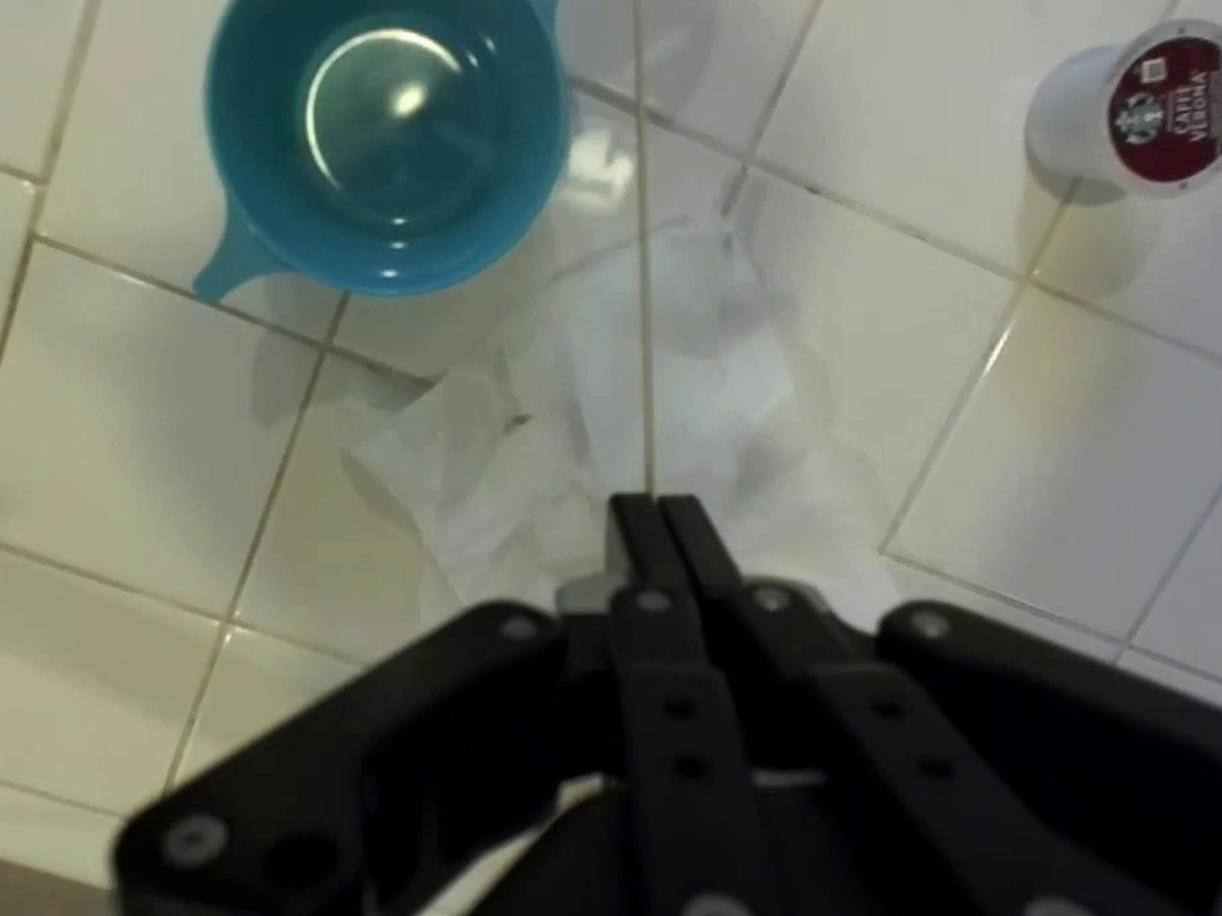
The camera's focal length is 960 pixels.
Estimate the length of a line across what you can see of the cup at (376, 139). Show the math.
Physical size ~ 9.6 cm
Endpoints: (208, 139), (568, 139)
Size in the image = 568 - 208 = 360 px
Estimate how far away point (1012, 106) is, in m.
0.32
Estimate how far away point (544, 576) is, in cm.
33.6
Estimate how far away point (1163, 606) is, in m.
0.38
